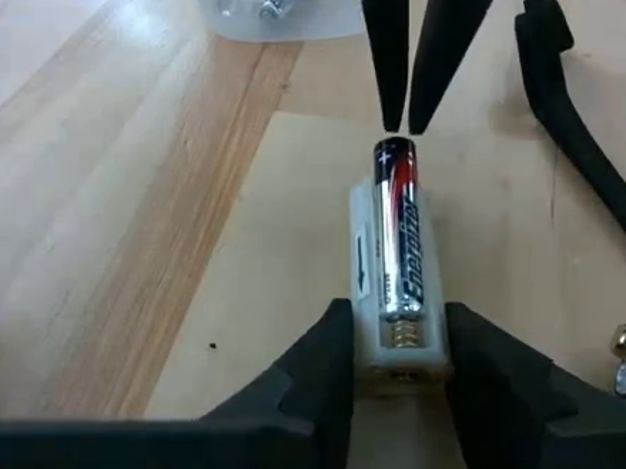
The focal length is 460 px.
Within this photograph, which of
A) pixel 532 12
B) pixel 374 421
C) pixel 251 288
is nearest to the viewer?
pixel 374 421

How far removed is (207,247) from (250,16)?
0.351 ft

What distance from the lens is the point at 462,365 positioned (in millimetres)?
84

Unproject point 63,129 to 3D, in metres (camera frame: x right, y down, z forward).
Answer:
(-0.080, -0.034, 0.157)

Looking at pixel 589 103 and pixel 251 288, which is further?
pixel 589 103

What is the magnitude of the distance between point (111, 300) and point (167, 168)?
0.045m

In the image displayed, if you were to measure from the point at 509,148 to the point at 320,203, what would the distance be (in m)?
0.067

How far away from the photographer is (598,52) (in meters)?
0.182

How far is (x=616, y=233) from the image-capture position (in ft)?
0.413

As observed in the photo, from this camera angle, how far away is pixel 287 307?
0.378 feet

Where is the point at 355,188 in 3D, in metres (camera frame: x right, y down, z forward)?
(0.012, -0.012, 0.126)

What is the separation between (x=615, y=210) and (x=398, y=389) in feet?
0.288

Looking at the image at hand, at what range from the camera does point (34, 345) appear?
112 millimetres

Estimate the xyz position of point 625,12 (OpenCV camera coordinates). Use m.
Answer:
(0.144, -0.103, 0.201)

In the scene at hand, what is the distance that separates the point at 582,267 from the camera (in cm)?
12.0

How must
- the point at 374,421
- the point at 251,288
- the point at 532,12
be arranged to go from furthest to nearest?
the point at 532,12, the point at 251,288, the point at 374,421

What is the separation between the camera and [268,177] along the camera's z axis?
142 mm

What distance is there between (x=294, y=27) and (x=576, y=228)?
0.135m

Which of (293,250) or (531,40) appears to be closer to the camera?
(293,250)

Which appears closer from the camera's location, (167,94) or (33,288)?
(33,288)

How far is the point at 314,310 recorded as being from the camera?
114 millimetres

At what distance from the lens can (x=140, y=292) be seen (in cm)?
11.9

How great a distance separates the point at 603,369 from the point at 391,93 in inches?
3.40
